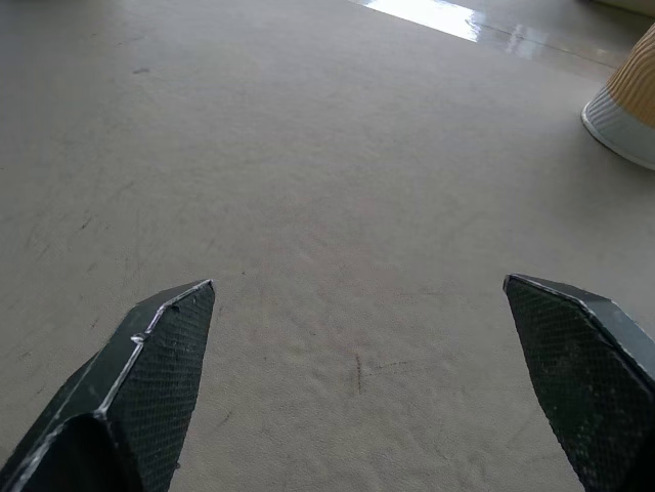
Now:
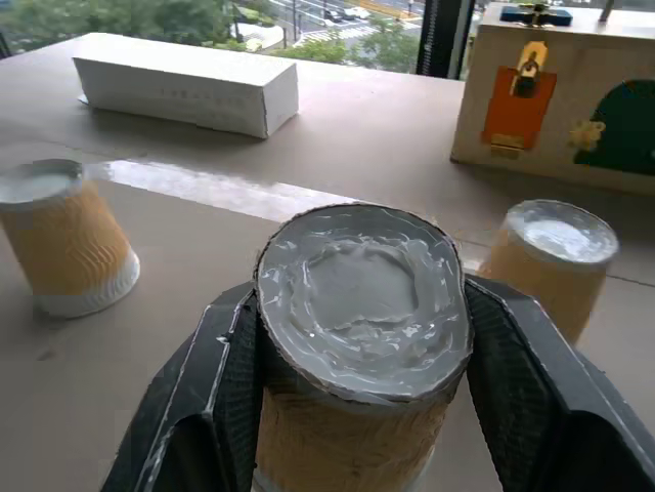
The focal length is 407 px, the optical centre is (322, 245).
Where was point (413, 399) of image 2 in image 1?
moved
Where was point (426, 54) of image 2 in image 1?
out of view
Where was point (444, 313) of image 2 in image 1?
moved
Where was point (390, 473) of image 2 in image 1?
out of view
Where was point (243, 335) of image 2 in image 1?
on the gripper
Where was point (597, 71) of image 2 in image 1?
out of view
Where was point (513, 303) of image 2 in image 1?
on the gripper
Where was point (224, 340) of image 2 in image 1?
on the gripper
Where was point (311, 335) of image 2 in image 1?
out of view
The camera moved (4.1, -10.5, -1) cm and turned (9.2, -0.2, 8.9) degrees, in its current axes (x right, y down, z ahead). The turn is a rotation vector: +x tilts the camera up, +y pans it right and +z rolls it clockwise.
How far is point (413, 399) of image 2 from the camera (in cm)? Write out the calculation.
In image 1: it moved, so can't triangulate
Depth ~ 7.4 cm
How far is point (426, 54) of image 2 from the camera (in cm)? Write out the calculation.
In image 1: out of view, so can't triangulate
Depth ~ 81.9 cm
